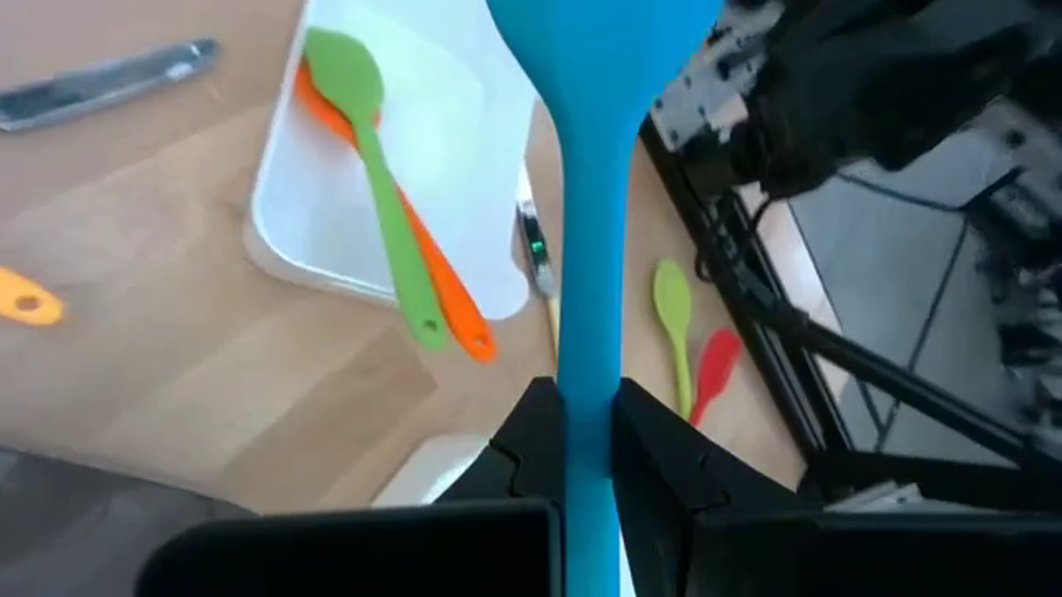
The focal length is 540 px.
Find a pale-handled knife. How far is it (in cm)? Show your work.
Location: (45, 101)
Edge pixels: (102, 61), (114, 103)
Apparent span = sqrt((114 - 102)^2 + (103 - 61)^2) = 44 px
Physical span ≈ 2.0 cm
Distance = focal length * physical span / apparent span = 540 * 2.0 / 44 = 24.5 cm
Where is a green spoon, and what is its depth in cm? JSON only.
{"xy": [349, 82], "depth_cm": 29.5}
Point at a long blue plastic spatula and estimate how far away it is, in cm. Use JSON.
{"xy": [603, 50], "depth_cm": 8.8}
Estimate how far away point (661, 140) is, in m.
0.481
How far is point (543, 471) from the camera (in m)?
0.067
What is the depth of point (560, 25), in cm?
8.7
